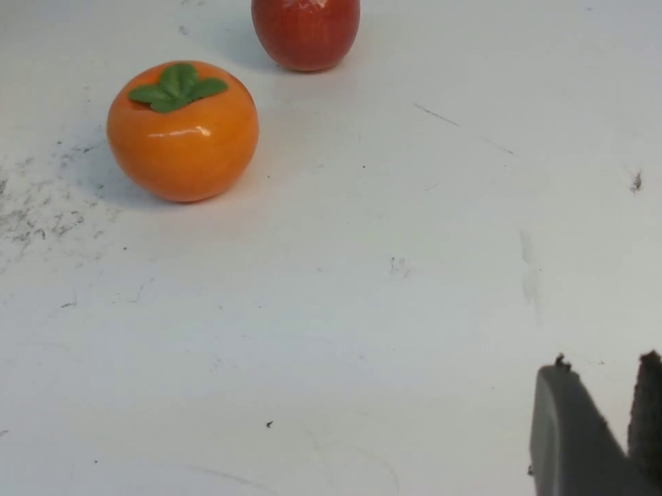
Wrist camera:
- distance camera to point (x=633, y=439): 10.7 centimetres.
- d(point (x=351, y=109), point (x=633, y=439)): 35.1 centimetres.
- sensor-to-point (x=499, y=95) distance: 43.1 centimetres.
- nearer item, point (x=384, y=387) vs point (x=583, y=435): Point (x=583, y=435).
